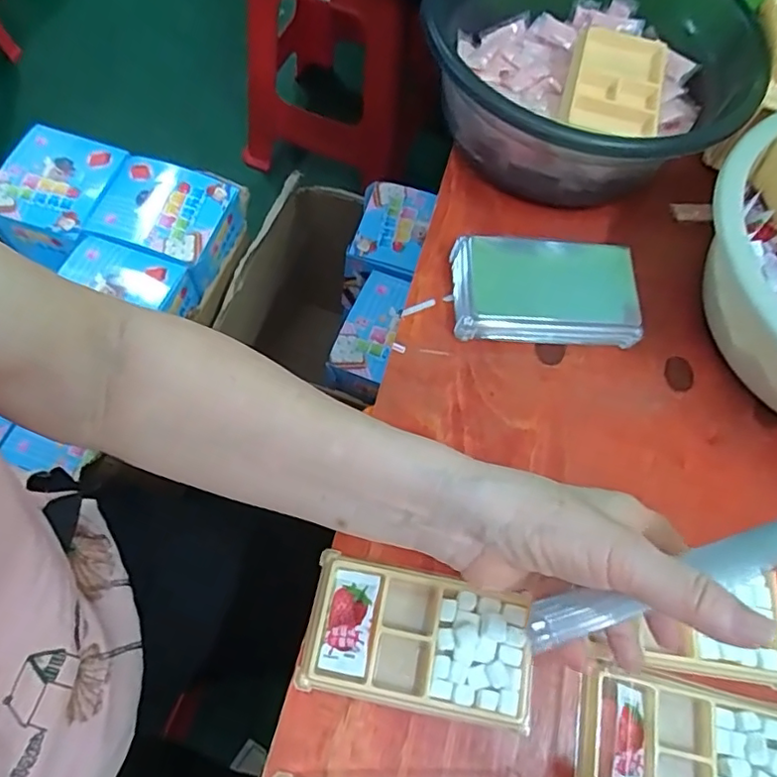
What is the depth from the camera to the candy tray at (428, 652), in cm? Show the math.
Edges: (310, 618), (533, 662)
True span across the line of sight ≈ 13.7 cm
Apparent span = √((533 − 310)² + (662 − 618)²) = 227 px
Focal length ≈ 570 px
Distance = focal length × true span / apparent span = 570 × 13.7 / 227 = 34.4 cm
